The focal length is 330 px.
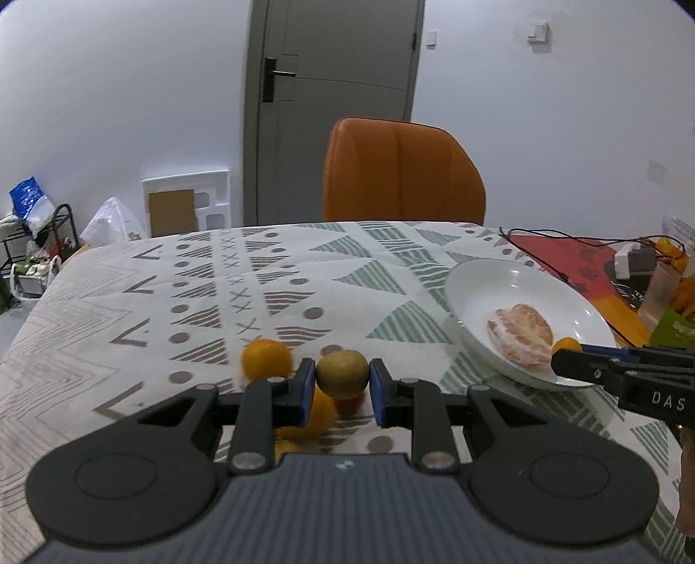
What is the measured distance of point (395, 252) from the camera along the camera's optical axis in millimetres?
424

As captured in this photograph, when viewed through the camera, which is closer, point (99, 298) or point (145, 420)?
point (145, 420)

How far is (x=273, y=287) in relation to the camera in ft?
1.056

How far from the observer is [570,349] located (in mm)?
169

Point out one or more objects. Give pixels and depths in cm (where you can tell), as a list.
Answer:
- plate (486, 283): 34.7 cm
- white charger (630, 260)
- orange chair (402, 174): 78.8 cm
- green-brown kiwi (340, 374): 13.2 cm

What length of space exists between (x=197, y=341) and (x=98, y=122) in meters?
1.609

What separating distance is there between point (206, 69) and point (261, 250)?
134.9 centimetres

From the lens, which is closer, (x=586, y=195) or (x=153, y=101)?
(x=586, y=195)

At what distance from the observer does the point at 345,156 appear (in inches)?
25.97

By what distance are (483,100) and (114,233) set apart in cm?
170.9

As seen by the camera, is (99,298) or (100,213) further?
(100,213)

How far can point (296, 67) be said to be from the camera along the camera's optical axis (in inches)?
50.44

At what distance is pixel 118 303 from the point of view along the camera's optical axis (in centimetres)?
28.4

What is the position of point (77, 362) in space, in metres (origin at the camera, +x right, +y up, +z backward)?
(-0.235, -0.064, -0.207)

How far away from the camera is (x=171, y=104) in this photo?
46.75 inches

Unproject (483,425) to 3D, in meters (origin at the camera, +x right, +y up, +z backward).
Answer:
(0.037, -0.036, -0.074)

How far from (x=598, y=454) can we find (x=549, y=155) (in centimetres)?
111.2

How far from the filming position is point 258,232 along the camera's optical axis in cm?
44.9
